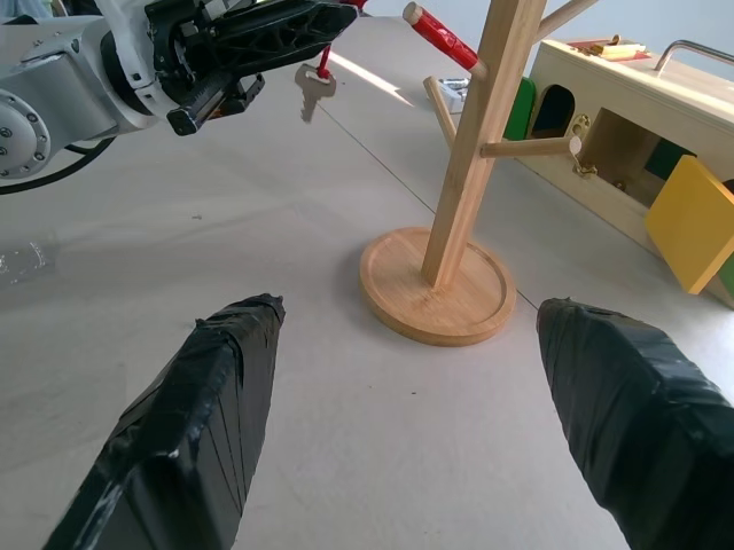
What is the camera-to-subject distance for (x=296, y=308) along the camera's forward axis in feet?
1.117

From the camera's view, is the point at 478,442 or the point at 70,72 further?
the point at 478,442

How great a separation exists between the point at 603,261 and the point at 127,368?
0.408 m

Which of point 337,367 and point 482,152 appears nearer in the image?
point 482,152

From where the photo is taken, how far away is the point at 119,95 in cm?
24.6

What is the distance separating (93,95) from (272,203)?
7.94 inches

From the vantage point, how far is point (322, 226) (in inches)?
16.46

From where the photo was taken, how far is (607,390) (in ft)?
0.240

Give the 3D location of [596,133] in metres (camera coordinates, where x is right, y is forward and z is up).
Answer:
(0.244, 0.465, 0.147)

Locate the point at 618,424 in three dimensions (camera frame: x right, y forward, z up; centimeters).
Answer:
(4.0, 6.9, -2.3)

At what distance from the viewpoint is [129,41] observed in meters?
0.213

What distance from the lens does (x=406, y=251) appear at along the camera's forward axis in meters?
0.390

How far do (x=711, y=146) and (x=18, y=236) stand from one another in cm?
56.0

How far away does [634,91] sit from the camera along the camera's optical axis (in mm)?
406

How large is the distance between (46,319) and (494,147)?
0.312m

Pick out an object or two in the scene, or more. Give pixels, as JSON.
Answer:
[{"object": "small silver key", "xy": [310, 92]}]

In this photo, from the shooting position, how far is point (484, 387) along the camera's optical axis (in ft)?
1.008

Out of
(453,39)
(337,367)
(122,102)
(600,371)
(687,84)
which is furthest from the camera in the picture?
(687,84)
